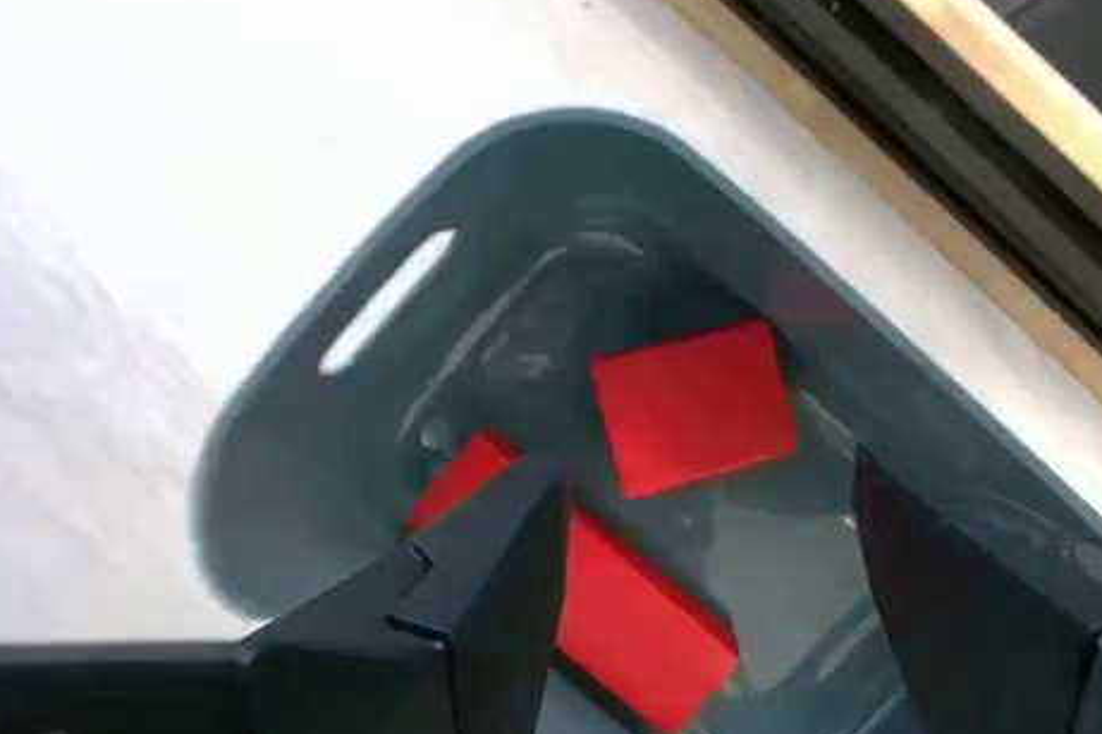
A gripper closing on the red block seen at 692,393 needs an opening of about 3.8 cm.
